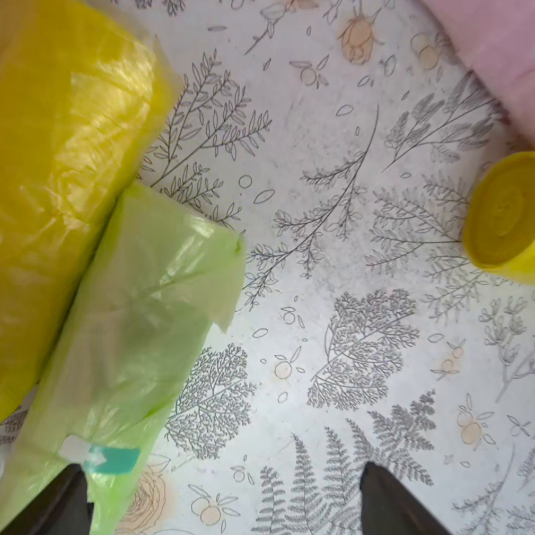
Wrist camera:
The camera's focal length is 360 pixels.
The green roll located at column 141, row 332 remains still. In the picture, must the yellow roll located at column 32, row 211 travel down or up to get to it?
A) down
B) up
A
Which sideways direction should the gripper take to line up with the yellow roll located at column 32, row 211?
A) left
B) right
A
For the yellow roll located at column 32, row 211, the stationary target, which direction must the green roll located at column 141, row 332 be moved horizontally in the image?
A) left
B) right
A
